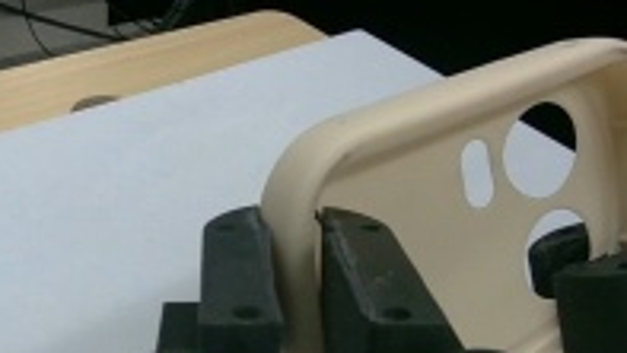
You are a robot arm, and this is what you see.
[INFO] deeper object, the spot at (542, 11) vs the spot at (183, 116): the spot at (542, 11)
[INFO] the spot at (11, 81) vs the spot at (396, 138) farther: the spot at (11, 81)
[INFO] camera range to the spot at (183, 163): 0.407 meters
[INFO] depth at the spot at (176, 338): 0.084 meters
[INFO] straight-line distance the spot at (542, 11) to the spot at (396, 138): 1.030 meters
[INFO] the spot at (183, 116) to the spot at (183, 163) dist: 0.053 meters
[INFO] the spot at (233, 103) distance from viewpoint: 0.474 meters
